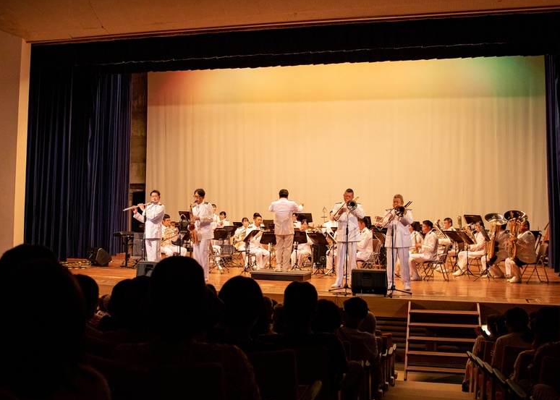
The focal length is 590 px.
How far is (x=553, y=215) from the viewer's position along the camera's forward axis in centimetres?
1169

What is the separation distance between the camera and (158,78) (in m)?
17.1

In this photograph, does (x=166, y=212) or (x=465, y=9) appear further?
(x=166, y=212)

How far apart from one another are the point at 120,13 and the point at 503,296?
7289mm

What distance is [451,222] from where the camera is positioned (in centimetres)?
1405

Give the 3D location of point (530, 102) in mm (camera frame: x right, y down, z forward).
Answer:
(6374, -2480, 15120)

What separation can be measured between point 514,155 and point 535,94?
163cm

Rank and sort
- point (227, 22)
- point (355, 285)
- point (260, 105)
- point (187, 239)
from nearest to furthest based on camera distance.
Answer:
point (355, 285), point (227, 22), point (187, 239), point (260, 105)

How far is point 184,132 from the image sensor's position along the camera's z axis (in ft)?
55.5

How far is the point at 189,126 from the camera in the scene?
16.9 m

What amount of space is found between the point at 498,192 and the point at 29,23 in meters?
11.4

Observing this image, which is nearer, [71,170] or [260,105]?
[71,170]

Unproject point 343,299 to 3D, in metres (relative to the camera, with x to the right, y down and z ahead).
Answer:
(0.86, 1.34, 7.97)

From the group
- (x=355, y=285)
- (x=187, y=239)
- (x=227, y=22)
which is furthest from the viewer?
(x=187, y=239)

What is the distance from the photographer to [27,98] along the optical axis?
1074 centimetres

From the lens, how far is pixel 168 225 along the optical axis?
39.6 feet

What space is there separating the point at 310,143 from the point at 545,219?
6.31 metres

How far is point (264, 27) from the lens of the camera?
32.6 feet

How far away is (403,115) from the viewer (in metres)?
15.6

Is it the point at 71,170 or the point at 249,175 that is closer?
the point at 71,170

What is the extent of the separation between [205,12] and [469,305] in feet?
19.7

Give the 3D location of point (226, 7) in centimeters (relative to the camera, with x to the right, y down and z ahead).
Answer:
(-84, -300, 934)

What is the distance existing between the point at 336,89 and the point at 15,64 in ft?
27.1
